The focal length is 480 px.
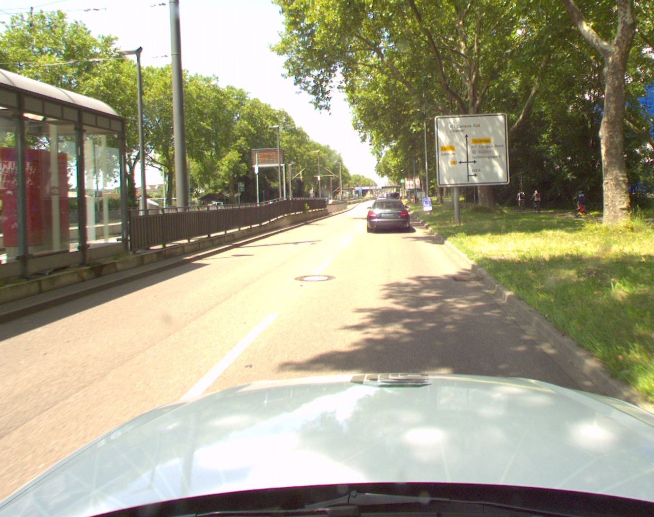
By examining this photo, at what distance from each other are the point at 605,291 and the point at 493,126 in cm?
1653

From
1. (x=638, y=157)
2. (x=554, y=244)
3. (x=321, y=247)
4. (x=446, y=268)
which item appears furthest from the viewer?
(x=638, y=157)

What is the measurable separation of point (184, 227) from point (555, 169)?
3646 centimetres

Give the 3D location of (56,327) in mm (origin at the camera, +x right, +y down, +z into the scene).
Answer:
(-3225, 782, 6415)

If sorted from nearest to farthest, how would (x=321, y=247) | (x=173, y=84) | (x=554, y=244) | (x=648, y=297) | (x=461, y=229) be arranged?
(x=648, y=297)
(x=554, y=244)
(x=173, y=84)
(x=321, y=247)
(x=461, y=229)

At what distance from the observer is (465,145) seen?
68.3ft

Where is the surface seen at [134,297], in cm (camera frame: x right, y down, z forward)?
(-307, 58, 839)

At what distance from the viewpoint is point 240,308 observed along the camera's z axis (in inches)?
283

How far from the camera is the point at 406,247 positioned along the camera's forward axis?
46.7ft

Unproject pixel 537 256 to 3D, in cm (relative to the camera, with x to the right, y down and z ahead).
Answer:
(417, -3, 905)

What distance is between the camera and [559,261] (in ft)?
27.2

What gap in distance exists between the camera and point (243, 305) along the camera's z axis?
7266 mm

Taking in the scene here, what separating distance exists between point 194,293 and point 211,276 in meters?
1.78

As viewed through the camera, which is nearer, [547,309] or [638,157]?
[547,309]

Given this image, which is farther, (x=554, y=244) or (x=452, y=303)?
(x=554, y=244)

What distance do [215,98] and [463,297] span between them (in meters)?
61.5

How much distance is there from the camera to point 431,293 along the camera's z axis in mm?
7515

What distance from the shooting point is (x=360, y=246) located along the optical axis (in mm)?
15186

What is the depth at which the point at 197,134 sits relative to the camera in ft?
187

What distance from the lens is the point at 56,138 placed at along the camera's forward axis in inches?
917

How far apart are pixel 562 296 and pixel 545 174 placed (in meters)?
40.0

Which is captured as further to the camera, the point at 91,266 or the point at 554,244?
the point at 554,244

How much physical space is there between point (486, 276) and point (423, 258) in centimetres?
342
